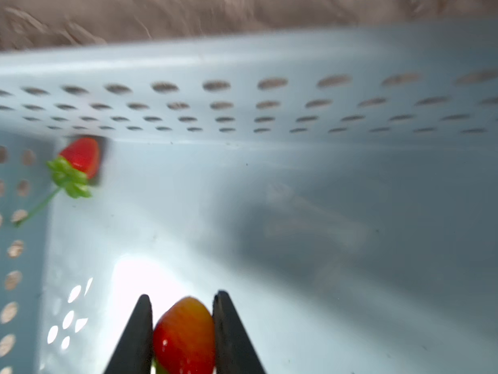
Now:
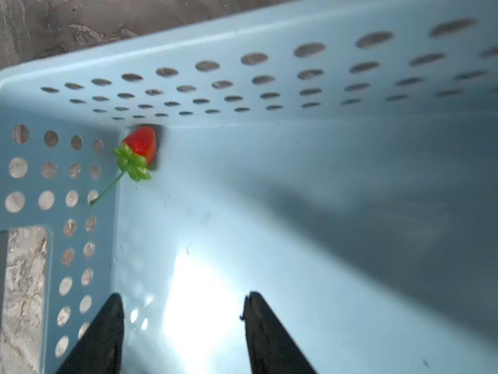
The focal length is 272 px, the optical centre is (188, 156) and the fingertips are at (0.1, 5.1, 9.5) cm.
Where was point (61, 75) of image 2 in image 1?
out of view
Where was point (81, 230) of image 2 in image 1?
[3, 258]
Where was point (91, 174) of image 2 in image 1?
[17, 190]
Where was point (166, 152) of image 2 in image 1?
[111, 167]
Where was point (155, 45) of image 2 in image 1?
[104, 60]
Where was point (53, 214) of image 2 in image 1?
out of view
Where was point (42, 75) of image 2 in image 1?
out of view
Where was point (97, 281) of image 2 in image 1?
[21, 316]
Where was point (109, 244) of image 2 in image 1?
[39, 270]
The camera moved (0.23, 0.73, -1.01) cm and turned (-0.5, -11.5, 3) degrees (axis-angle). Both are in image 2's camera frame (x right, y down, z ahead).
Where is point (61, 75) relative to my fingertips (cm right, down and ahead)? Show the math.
Same point in image 1: out of view, so can't triangulate
Estimated depth ≈ 10.4 cm
Right of the camera ≈ -4.9 cm
Down from the camera ≈ -2.9 cm
From the fingertips = (right, down, depth) - fingertips = (-4.9, -2.9, 10.4) - (0.1, 5.1, 9.5) = (-5.0, -8.0, 0.9) cm
Between the fingers? no
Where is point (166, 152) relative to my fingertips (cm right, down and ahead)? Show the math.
Same point in image 1: (111, 167)
Lens distortion: small, but non-square pixels can throw off triangulation
Estimated depth ≈ 16.8 cm
Right of the camera = (x - centre x) × depth / focal length = (166 - 188) × 16.8 / 272 = -1.4 cm
Down from the camera = (y - centre y) × depth / focal length = (152 - 156) × 16.8 / 272 = -0.2 cm
From the fingertips = (right, down, depth) - fingertips = (-1.4, -0.2, 16.8) - (0.1, 5.1, 9.5) = (-1.5, -5.3, 7.3) cm
Between the fingers? no
